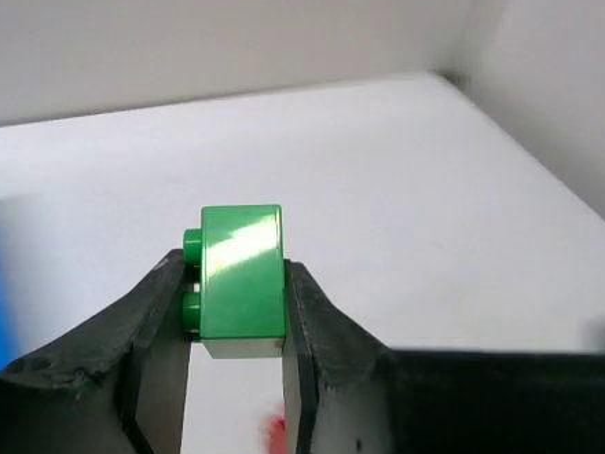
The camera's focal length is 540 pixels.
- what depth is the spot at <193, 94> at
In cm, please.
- Somewhere near 72.8 cm.
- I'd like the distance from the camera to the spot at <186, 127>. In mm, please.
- Roughly 685 mm.
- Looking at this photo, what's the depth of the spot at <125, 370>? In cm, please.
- It's about 7.7 cm away.
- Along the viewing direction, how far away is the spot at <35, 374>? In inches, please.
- The depth is 2.6 in.
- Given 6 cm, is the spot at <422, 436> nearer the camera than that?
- Yes
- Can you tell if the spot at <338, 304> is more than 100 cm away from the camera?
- No
